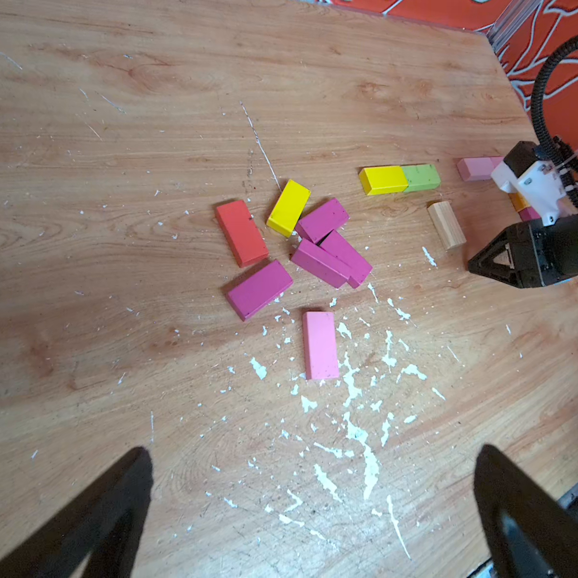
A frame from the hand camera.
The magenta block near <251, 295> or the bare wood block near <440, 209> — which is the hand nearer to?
The magenta block

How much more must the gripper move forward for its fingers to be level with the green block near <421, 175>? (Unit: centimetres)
38.8 cm

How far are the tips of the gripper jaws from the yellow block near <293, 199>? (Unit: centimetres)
29.0 cm

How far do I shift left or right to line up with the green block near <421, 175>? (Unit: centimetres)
Right by 14.8 cm

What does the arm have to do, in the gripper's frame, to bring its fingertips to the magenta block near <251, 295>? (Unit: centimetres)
Left by 5.6 cm, down by 6.0 cm and forward by 20.0 cm

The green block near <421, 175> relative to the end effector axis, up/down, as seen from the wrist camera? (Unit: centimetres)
Up by 0.8 cm

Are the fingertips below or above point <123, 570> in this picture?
Above

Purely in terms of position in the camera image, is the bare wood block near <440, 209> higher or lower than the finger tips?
Higher

